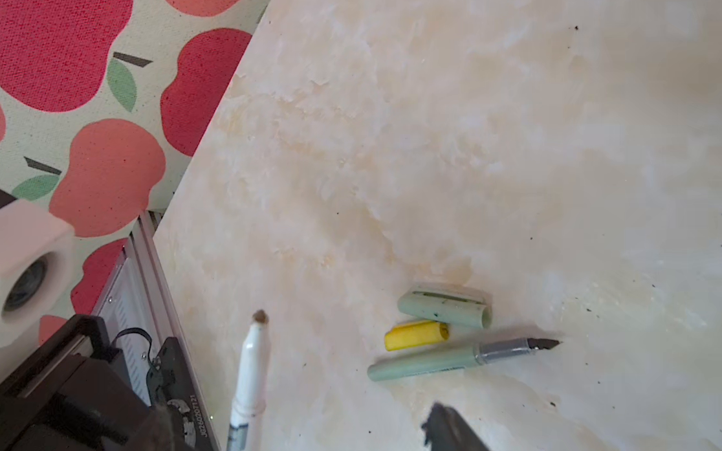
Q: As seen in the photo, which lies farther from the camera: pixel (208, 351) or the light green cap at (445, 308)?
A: Pixel (208, 351) is deeper.
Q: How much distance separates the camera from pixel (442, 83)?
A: Roughly 316 mm from the viewpoint.
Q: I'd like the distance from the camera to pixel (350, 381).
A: It's 328 mm away.
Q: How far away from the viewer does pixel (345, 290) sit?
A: It's about 344 mm away.
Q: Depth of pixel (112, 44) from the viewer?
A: 463 mm or so.
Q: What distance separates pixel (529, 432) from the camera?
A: It's 251 mm away.
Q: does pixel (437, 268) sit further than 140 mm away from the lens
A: Yes
